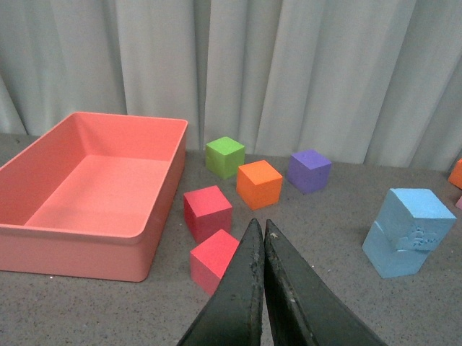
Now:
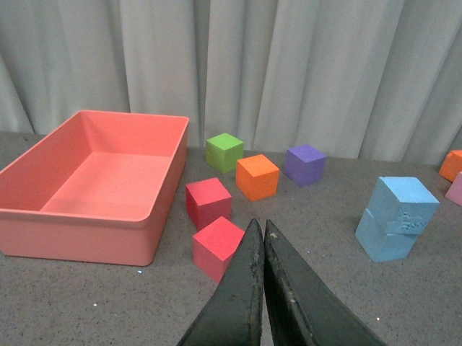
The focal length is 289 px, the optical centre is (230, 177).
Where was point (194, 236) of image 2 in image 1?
[192, 252]
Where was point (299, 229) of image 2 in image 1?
[303, 241]
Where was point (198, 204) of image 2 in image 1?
[197, 215]
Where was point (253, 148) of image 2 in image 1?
[254, 152]
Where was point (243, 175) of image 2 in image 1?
[244, 182]
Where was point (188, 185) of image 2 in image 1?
[186, 194]
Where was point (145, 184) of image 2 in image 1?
[141, 190]
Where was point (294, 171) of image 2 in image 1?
[298, 178]
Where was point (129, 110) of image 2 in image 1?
[126, 112]
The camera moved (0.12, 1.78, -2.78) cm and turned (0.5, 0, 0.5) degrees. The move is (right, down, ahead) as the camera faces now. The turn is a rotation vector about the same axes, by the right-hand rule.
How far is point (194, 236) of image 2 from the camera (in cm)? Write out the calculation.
Same point in image 1: (192, 252)
Lens distortion: small
With the camera's turn undone = (192, 252) rotated by (-0.5, 0, -0.5) degrees = (193, 255)
Parallax in y = 255 - 236 = 19 px
Pixels from centre = 255 - 177 = 78 px
Depth = (focal length * move down - pixels from centre * move ahead) / parallax = (289 * 1.78 - 78 * (-2.78)) / 19 = (514.42 - (-216.84)) / 19 = 731.26 / 19 = 38.5 cm
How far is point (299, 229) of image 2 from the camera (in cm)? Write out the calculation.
Same point in image 1: (303, 241)
Lens distortion: small
With the camera's turn undone = (303, 241) rotated by (-0.5, 0, -0.5) degrees = (304, 243)
Parallax in y = 243 - 229 = 14 px
Pixels from centre = 243 - 177 = 66 px
Depth = (focal length * move down - pixels from centre * move ahead) / parallax = (289 * 1.78 - 66 * (-2.78)) / 14 = (514.42 - (-183.48)) / 14 = 697.9 / 14 = 49.9 cm
